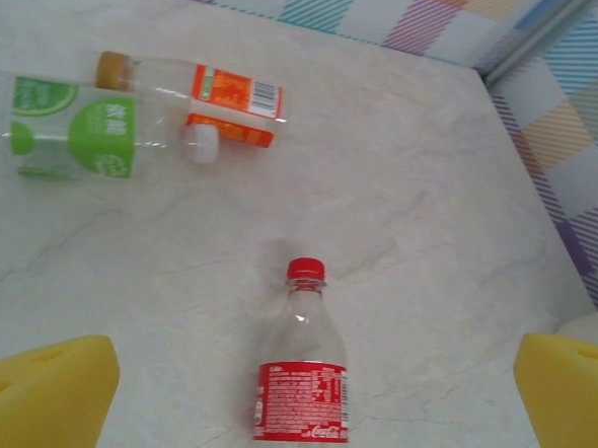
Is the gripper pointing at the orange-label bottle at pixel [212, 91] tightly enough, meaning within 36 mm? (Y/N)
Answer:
N
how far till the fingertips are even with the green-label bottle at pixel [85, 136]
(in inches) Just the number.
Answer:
7.5
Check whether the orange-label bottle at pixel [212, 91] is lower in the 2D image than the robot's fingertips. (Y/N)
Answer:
N
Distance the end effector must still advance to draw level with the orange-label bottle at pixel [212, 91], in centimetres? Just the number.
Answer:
26.8
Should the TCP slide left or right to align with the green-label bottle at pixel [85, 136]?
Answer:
left
